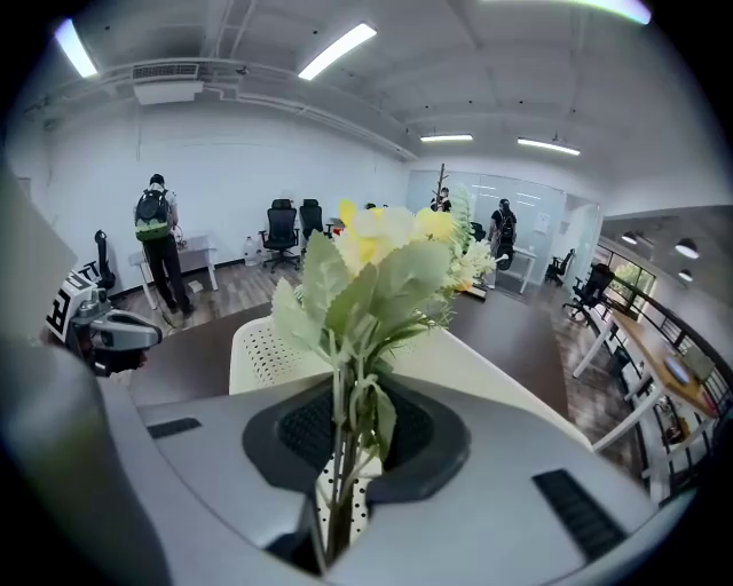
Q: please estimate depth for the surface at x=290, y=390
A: About 7.5 cm.
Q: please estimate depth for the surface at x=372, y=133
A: About 314.2 cm.
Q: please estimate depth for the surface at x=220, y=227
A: About 239.6 cm.
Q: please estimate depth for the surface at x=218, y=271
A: About 252.7 cm.
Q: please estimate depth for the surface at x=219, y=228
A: About 238.6 cm.
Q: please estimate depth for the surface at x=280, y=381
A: About 25.1 cm.
